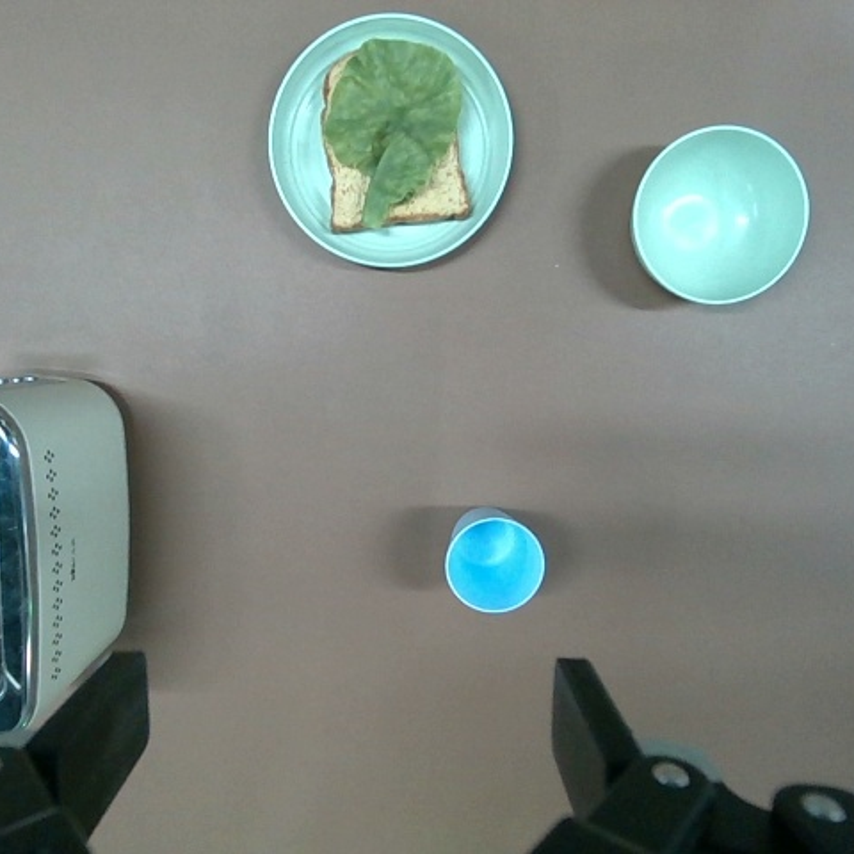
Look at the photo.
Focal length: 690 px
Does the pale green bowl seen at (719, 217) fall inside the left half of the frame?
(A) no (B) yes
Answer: A
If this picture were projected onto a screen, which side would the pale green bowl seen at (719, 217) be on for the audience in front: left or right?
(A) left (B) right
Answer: B
